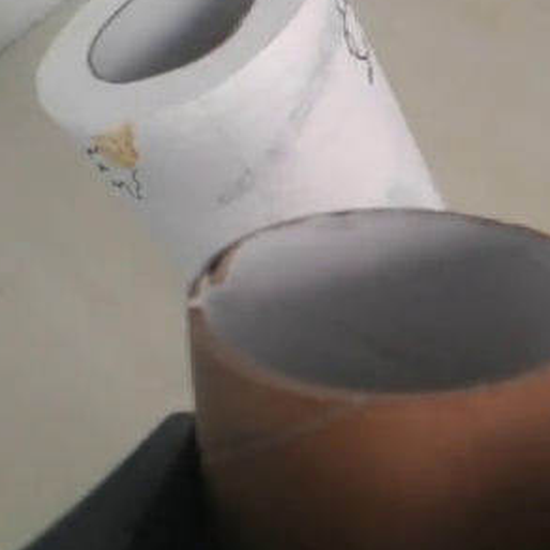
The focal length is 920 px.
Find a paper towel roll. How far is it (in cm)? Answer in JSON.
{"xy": [220, 83], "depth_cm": 21.2}
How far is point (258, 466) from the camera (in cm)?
9.1
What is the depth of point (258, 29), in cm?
22.0
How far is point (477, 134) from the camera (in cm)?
54.9
